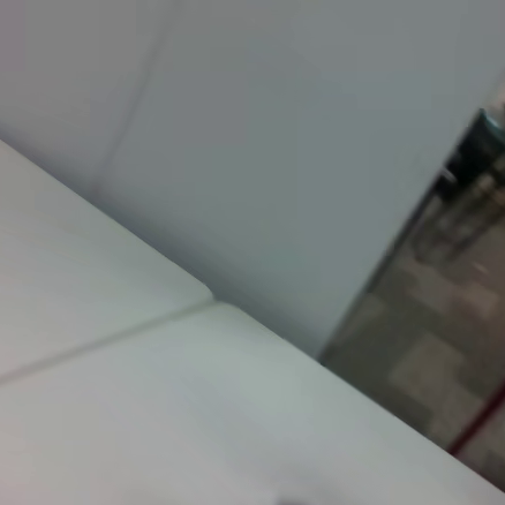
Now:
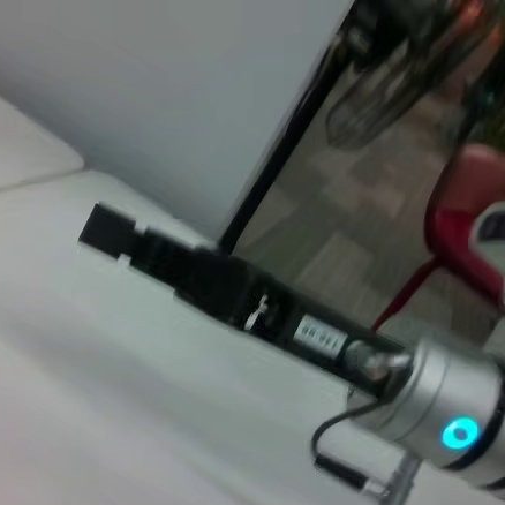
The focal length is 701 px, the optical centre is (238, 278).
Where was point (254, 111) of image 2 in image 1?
[354, 251]
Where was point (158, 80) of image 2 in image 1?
[274, 226]
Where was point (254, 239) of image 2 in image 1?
[344, 339]
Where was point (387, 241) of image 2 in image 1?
[480, 342]
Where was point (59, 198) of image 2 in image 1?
[197, 327]
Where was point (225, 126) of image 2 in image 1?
[329, 263]
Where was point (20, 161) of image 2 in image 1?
[166, 297]
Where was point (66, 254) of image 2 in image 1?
[206, 375]
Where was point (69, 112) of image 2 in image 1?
[200, 250]
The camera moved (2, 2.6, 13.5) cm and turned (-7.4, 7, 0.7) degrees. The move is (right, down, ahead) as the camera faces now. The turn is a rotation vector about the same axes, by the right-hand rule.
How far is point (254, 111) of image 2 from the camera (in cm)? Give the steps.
Same point in image 1: (354, 251)
Lens distortion: small
With the camera's turn undone = (354, 251) rotated by (7.4, -7, -0.7) degrees = (267, 159)
Shift in y = 159 − 111 = 48 px
Pixels from centre = 159 − 278 = -119 px
Depth = (focal length × move down − pixels from centre × move ahead) ÷ shift = (701 × 2.6 − (-119) × 13.5) ÷ 48 = (1822.6 − (-1606.5)) ÷ 48 = 3429.1 ÷ 48 = 71.4 cm
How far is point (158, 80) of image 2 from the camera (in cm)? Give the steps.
Same point in image 1: (274, 226)
Lens distortion: small
With the camera's turn undone = (274, 226) rotated by (7.4, -7, -0.7) degrees = (187, 133)
Shift in y = 133 − 80 = 53 px
Pixels from centre = 133 − 278 = -145 px
Depth = (focal length × move down − pixels from centre × move ahead) ÷ shift = (701 × 2.6 − (-145) × 13.5) ÷ 53 = (1822.6 − (-1957.5)) ÷ 53 = 3780.1 ÷ 53 = 71.3 cm
